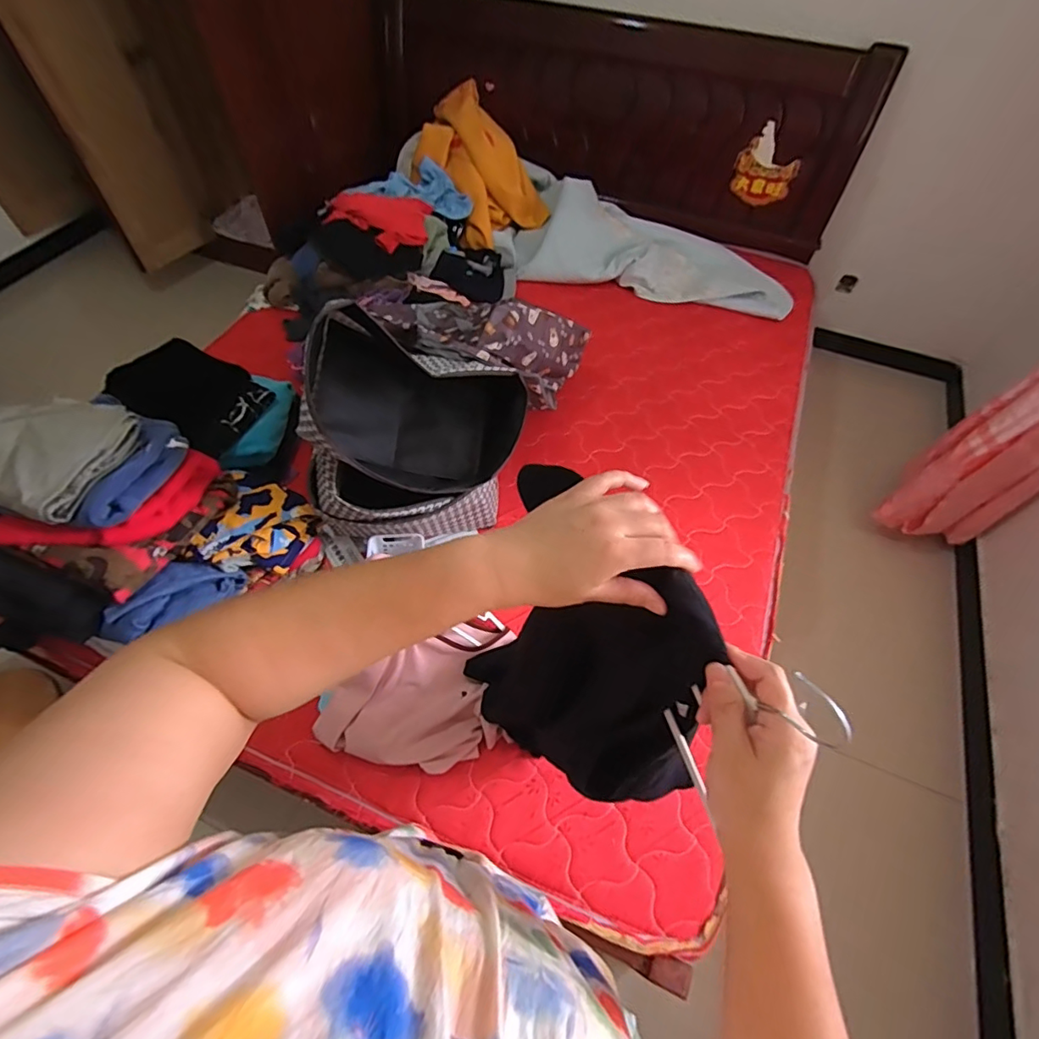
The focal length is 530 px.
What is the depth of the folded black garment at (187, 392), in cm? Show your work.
Endpoints: (120, 365), (241, 437)
Actual span ≈ 33.9 cm
Span in the image = √((241 − 120)² + (437 − 365)²) = 141 px
Distance from the camera = focal length × actual span / span in the image = 530 × 33.9 / 141 = 127.4 cm
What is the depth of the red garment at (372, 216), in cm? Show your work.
Endpoints: (324, 220), (427, 233)
Actual span ≈ 32.4 cm
Span in the image = √((427 − 324)² + (233 − 220)²) = 104 px
Distance from the camera = focal length × actual span / span in the image = 530 × 32.4 / 104 = 165.1 cm
